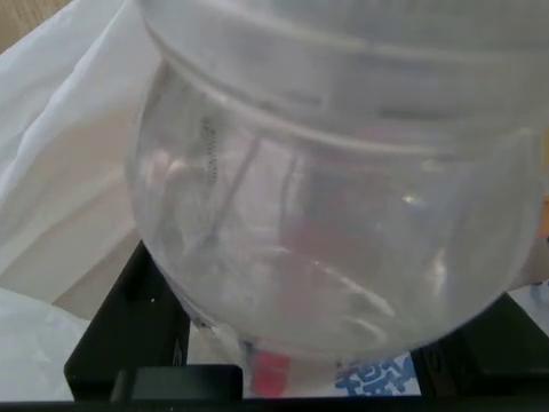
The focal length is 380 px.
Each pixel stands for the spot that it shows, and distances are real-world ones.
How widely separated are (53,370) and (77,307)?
0.360 feet

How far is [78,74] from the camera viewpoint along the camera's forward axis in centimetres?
12.0

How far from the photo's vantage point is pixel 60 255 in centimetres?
20.6

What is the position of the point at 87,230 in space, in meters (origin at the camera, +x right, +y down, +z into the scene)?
(-0.109, 0.014, 0.211)

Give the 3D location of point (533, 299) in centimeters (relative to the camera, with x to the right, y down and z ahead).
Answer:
(12.3, 4.5, 18.4)

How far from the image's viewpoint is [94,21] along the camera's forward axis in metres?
0.124

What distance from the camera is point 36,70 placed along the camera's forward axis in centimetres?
12.1

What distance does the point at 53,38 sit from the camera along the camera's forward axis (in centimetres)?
12.0

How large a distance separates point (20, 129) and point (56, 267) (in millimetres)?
110

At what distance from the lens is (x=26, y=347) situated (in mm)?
101

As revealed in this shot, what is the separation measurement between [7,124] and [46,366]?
0.260 ft

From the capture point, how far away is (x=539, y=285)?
183mm

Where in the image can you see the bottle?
[334, 196]

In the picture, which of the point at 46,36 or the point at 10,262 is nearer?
the point at 46,36

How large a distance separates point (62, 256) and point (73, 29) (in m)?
0.134

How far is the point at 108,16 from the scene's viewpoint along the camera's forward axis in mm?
126
